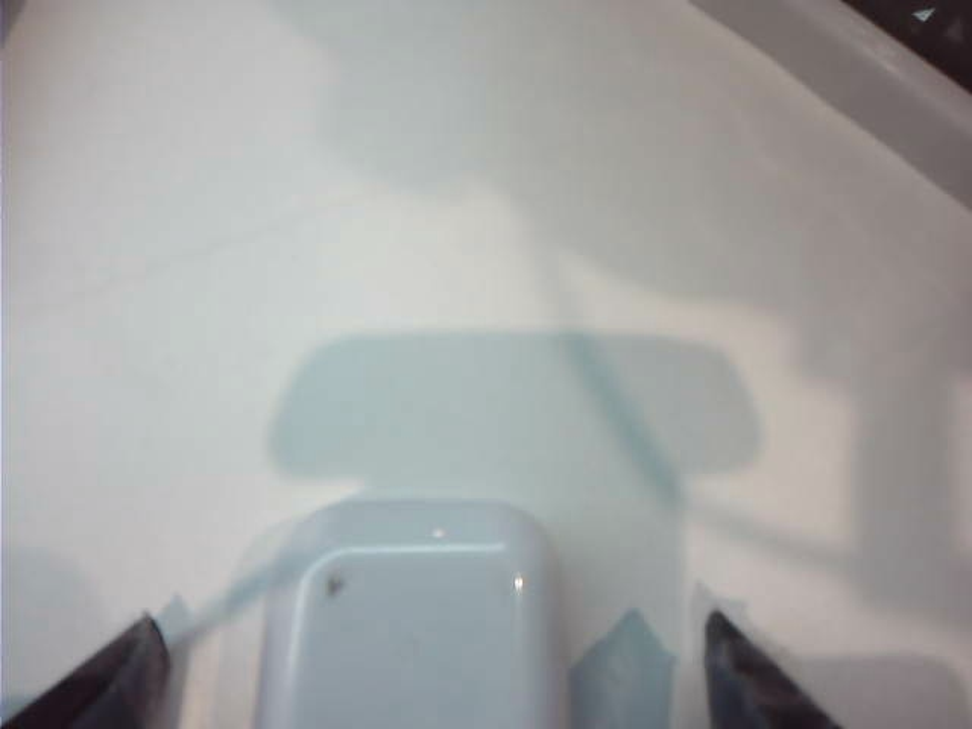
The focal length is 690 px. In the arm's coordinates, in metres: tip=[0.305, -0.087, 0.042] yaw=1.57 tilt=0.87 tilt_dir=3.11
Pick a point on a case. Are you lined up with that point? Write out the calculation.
Case: at (410, 617)
Spot straight below the gripper: (431, 642)
Gap right in the picture ≈ -0.004 m
Gap up in the picture ≈ 0.003 m
Picture right, in the arm's axes = (cos(yaw), sin(yaw)) = (cos(1.57), sin(1.57)) = (0.001, 1.000)
Picture up, in the arm's axes = (-sin(yaw), cos(yaw)) = (-1.000, 0.001)
Move = gap right · picture right + gap up · picture up = -0.004 · (0.001, 1.000) + 0.003 · (-1.000, 0.001) = (-0.003, -0.004) m
New position = tip + move = (0.305, -0.087) + (-0.003, -0.004) = (0.302, -0.091) m
Length of the move = √((-0.003)² + (-0.004)²) = 0.005 m
Lined up (within 0.02 m)? 0.005 < 0.02, so yes
